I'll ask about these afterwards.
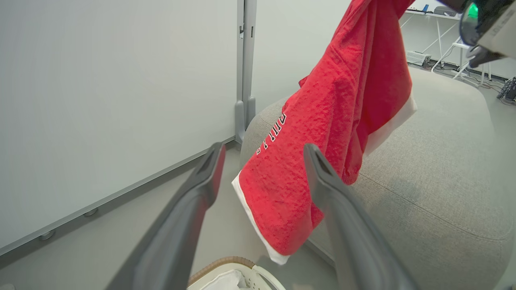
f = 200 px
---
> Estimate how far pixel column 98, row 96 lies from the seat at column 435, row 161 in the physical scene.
71.7 centimeters.
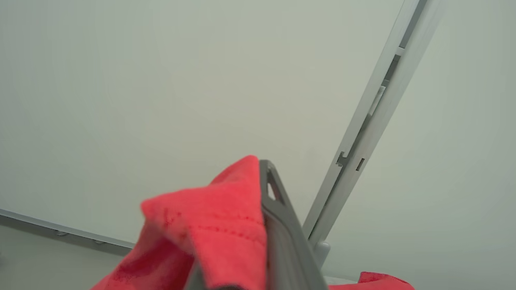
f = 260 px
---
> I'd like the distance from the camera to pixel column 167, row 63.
52.7 centimeters.
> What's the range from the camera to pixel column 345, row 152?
62.5 centimeters.
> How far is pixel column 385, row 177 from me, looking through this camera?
64.7 centimeters.
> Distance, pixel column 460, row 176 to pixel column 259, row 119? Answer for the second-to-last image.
41.5 centimeters.
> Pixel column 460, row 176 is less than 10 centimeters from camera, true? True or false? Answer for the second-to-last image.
False.
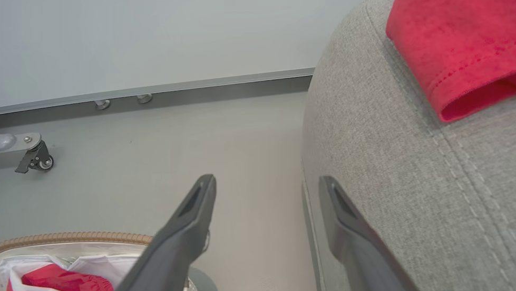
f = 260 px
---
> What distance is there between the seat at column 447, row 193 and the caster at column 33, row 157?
69.0 centimeters.
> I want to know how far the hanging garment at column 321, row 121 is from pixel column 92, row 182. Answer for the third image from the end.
61.9 centimeters.
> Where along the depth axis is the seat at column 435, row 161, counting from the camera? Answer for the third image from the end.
34.9 centimeters.
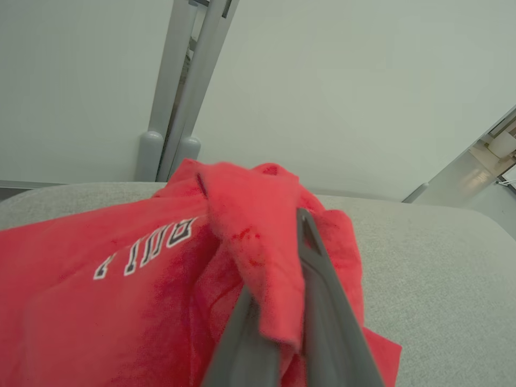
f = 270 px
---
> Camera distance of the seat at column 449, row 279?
35.3 centimeters.
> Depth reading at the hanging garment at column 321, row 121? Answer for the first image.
18.3 centimeters.
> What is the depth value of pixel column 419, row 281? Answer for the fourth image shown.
32.3 centimeters.
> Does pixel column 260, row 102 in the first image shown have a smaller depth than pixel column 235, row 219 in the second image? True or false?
False.
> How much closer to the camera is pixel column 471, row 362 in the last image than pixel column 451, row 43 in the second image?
27.5 centimeters.
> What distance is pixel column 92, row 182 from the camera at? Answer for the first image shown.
50.9 centimeters.
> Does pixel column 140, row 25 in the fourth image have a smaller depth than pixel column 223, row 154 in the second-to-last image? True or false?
True.
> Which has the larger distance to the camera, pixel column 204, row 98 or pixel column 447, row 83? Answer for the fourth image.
Pixel column 447, row 83.
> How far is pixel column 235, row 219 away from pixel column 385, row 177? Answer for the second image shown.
66.1 centimeters.
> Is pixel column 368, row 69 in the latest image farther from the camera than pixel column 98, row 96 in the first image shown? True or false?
True.
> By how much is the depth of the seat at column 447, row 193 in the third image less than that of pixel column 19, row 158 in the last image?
35.9 centimeters.
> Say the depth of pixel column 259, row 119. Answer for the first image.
51.6 centimeters.
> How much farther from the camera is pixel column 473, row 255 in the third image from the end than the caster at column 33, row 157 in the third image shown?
22.4 centimeters.
